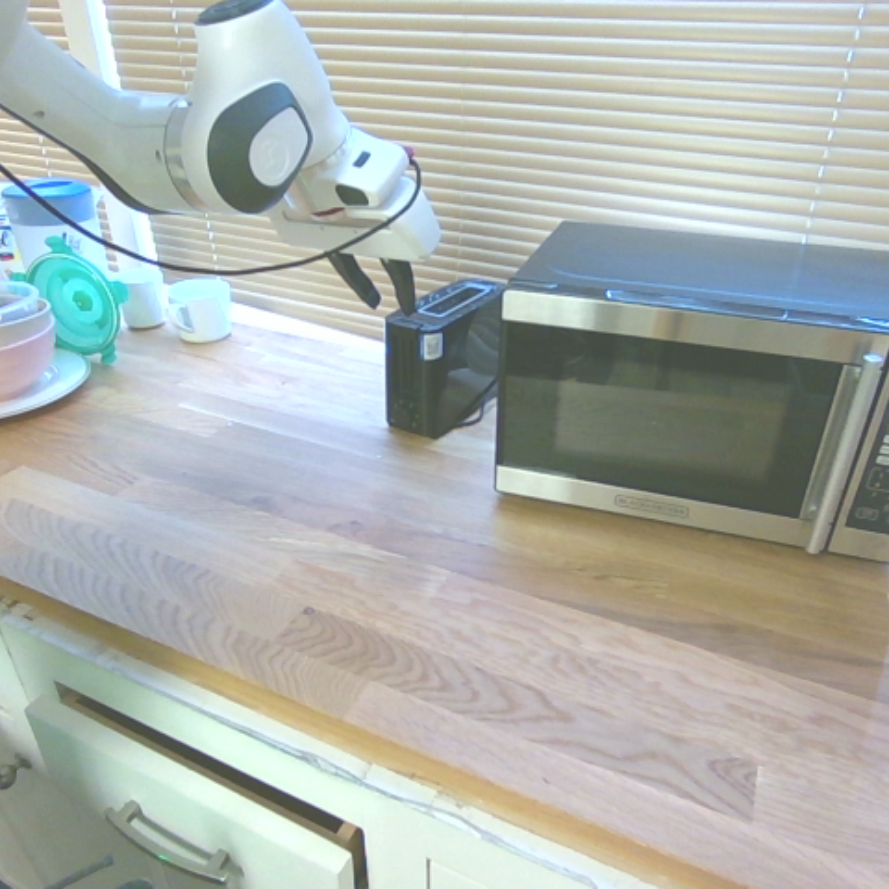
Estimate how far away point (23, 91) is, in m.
0.52
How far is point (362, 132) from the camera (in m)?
0.68
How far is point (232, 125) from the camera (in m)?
0.55
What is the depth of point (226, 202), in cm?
57.7
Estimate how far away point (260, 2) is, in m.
0.56
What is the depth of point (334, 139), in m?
0.65
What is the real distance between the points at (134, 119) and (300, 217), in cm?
19.9
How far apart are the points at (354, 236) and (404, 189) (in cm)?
8.8
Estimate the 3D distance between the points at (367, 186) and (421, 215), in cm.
6.2
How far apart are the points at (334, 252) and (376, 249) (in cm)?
7.6
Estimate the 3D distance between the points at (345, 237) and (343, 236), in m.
0.003
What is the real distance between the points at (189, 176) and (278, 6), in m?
0.15
